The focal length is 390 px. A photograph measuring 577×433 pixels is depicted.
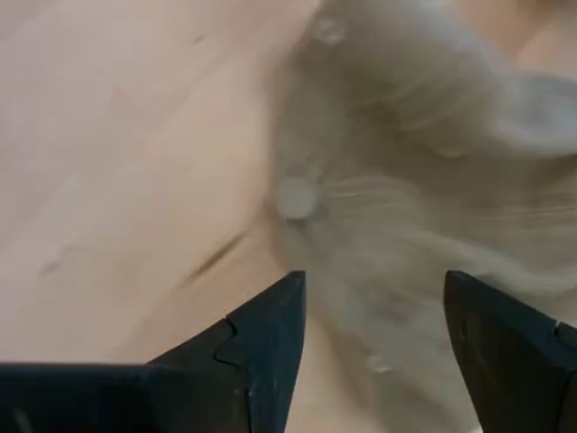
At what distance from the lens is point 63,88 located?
0.455 ft

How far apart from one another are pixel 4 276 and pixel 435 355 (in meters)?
0.163

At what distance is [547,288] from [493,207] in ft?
0.153

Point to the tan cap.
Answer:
(445, 206)

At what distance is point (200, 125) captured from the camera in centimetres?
15.3

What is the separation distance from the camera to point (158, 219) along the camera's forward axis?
0.479 feet

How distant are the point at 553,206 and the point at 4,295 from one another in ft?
0.711

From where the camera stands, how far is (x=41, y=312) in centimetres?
13.3

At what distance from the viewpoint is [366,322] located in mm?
164

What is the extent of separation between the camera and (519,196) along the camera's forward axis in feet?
0.549

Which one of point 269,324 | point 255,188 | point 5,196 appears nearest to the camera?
point 269,324

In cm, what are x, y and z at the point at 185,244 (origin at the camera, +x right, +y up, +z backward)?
(-3.8, -1.1, -14.9)

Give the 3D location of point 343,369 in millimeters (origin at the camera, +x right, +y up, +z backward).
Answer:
(24, -67, -167)

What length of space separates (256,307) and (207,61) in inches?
4.34

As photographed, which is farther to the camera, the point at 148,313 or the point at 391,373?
the point at 391,373

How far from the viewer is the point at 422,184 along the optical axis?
166mm

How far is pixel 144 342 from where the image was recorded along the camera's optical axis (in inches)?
5.61

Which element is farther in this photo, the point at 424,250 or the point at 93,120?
the point at 424,250
